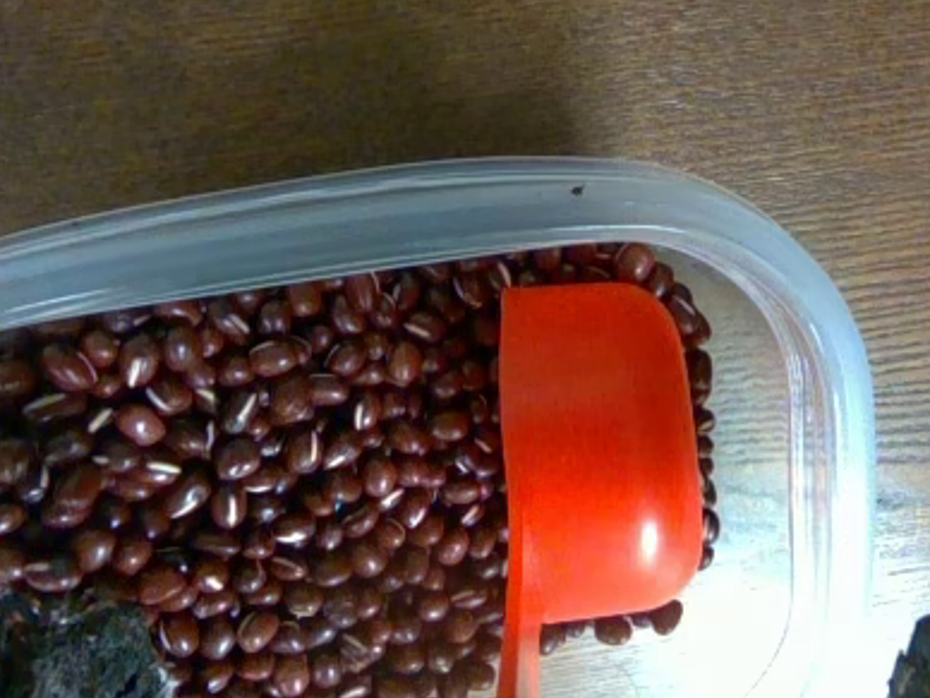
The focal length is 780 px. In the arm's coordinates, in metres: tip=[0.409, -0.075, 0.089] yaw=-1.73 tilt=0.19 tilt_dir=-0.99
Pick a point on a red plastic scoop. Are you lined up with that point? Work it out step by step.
Red plastic scoop: at (598, 428)
Spot straight below the gripper: (496, 473)
Error right in the picture ≈ 0.015 m
Error up in the picture ≈ 0.015 m
Picture right, in the arm's axes = (cos(yaw), sin(yaw)) = (cos(-1.73), sin(-1.73)) = (-0.159, -0.987)
Picture up, in the arm's axes = (-sin(yaw), cos(yaw)) = (0.987, -0.159)
Move = error right * picture right + error up * picture up = 0.015 * (-0.159, -0.987) + 0.015 * (0.987, -0.159) = (0.012, -0.017) m
Target = tip + move = (0.409, -0.075) + (0.012, -0.017) = (0.421, -0.092) m
Length of the move = sqrt(0.012^2 + (-0.017)^2) = 0.021 m
Lined up (within 0.02 m)? 0.021 >= 0.02, so no
